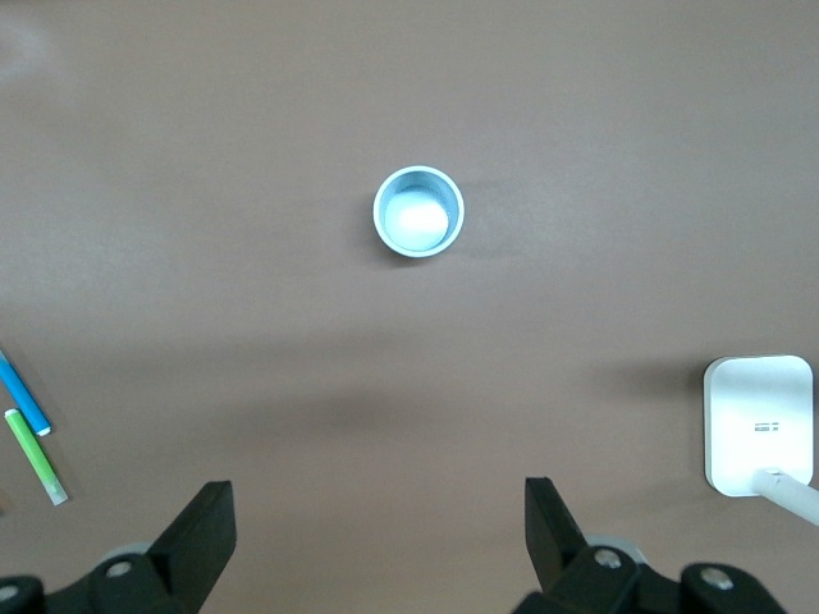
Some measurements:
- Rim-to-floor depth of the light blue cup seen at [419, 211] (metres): 0.084
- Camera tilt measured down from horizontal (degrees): 85
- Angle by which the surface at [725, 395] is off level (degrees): 1
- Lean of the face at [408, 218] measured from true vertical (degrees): 87
